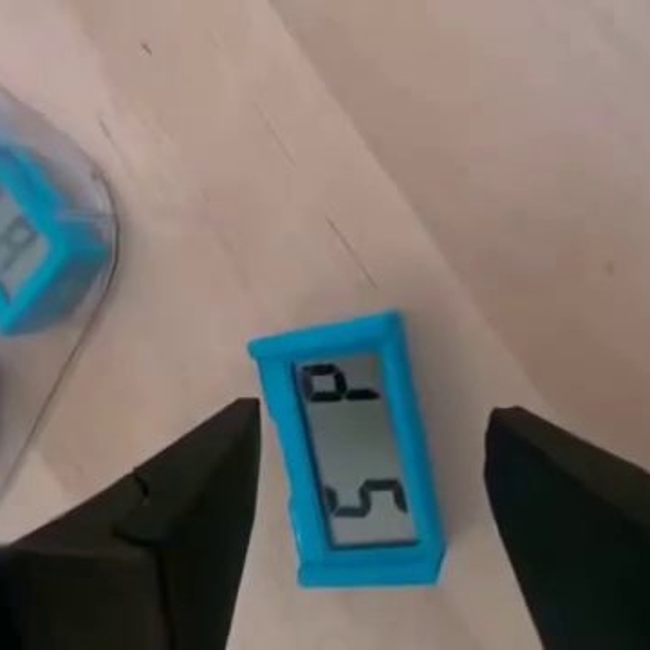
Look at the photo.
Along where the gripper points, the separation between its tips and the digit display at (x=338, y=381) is 2.7 centimetres.
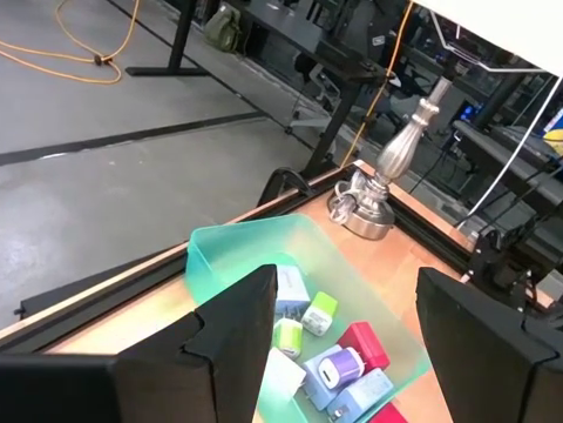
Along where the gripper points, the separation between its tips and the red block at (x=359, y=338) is 25.7 centimetres.
